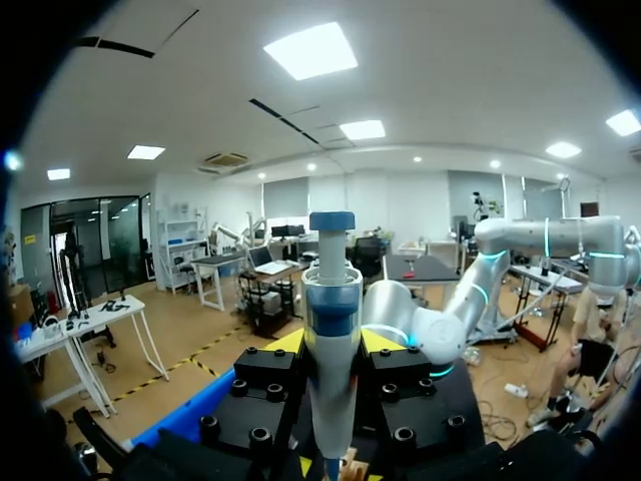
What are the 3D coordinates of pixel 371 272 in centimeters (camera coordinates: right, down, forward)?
(60.8, 32.2, 314.9)

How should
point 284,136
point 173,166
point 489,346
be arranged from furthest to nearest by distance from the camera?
point 173,166 > point 284,136 > point 489,346

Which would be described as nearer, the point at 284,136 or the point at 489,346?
the point at 489,346

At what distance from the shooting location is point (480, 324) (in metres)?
1.895

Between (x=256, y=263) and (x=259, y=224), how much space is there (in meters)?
1.360

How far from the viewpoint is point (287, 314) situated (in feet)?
9.126

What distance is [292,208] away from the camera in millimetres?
5747

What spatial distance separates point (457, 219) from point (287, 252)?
4.499 metres

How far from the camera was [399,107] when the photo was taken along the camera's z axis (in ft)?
6.729

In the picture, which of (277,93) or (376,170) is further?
(376,170)

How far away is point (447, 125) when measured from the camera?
7.646 ft

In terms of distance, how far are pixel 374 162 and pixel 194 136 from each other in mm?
3628

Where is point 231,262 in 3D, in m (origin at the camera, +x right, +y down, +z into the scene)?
(-1.519, 0.175, 3.034)

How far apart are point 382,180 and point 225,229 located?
3.875m

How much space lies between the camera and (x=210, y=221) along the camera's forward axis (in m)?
4.661

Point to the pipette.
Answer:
(332, 292)

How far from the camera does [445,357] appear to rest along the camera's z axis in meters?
0.282

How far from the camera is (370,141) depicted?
332.0 centimetres
